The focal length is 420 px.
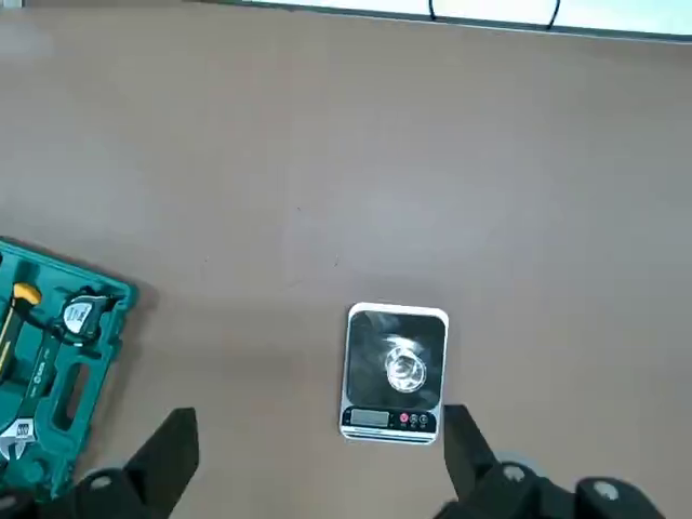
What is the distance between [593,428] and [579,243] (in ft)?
0.936

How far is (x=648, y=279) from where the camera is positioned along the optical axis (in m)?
0.638

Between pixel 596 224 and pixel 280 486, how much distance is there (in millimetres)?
625

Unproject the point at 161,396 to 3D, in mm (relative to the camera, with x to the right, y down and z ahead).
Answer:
(-281, 205, 631)

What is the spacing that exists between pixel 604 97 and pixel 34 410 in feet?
3.156

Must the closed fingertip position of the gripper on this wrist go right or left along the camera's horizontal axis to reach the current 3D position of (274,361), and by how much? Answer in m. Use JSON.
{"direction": "left", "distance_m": 0.102}

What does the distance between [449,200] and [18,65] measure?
2.209 ft

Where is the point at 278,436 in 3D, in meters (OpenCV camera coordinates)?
(-0.105, 0.265, 0.633)

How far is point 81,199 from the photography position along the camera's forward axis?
0.624 meters

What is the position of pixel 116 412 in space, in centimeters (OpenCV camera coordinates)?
(-35.1, 22.9, 63.0)

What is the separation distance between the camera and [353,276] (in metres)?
0.632

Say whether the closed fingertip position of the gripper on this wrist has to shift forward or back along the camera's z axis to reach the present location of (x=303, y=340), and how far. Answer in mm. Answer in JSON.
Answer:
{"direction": "forward", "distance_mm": 476}

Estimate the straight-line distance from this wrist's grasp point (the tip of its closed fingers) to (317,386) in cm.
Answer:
49.7

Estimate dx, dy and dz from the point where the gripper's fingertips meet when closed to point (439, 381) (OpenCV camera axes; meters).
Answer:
(0.143, 0.120, 0.454)

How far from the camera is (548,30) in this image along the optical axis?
2.072 feet

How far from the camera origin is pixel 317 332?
2.073 feet

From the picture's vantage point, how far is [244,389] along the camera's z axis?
2.073 feet

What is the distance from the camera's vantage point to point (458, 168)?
0.632 meters

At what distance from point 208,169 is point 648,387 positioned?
2.460ft

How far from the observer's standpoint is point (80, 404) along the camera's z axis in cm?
60.5

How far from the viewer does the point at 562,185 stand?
634 millimetres

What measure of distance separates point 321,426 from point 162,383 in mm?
249
